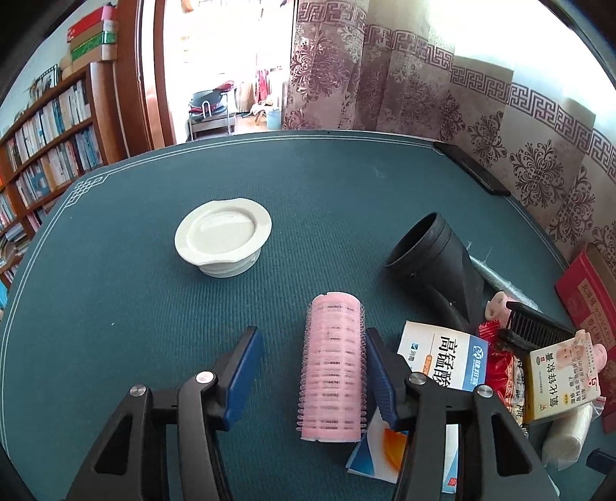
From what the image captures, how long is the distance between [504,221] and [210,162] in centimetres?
39.5

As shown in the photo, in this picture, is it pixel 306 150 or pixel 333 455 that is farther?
pixel 306 150

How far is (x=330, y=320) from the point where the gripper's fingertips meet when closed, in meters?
0.027

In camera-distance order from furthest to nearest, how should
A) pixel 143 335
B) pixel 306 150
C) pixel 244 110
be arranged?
pixel 244 110, pixel 306 150, pixel 143 335

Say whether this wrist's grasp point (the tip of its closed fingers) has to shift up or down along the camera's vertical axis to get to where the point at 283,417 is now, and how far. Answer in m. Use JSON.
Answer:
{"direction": "down", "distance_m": 0.038}

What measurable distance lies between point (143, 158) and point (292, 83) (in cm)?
29.5

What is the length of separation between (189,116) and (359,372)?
321.8cm

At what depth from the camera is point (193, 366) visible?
11.2 centimetres

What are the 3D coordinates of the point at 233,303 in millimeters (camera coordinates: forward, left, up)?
(139, 48, -20)

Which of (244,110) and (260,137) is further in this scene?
(244,110)

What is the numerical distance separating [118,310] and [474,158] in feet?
1.981

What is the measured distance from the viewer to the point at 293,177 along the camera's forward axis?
236 millimetres

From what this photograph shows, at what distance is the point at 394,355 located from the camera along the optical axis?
3.55 inches

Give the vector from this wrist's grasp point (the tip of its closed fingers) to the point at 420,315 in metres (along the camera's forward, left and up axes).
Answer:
(0.013, -0.072, 0.006)

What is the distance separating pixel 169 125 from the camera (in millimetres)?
1590

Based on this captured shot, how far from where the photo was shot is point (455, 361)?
0.099 m

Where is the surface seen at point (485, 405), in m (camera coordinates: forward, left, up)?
(0.055, -0.059, -0.046)

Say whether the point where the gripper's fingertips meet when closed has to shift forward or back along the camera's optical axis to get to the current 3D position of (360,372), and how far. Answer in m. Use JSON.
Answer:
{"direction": "back", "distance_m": 0.033}

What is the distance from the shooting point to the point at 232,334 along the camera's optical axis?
127mm

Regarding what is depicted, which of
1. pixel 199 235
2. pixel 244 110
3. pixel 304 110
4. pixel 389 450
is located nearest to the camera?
pixel 389 450

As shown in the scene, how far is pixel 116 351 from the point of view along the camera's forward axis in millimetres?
107

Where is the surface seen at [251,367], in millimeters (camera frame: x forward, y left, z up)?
(97, 27, -43)

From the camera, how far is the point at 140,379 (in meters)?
0.100

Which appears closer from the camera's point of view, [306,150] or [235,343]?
[235,343]

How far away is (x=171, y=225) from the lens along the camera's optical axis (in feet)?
0.588

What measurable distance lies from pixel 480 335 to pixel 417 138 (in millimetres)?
421

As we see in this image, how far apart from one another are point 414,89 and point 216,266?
0.472 meters
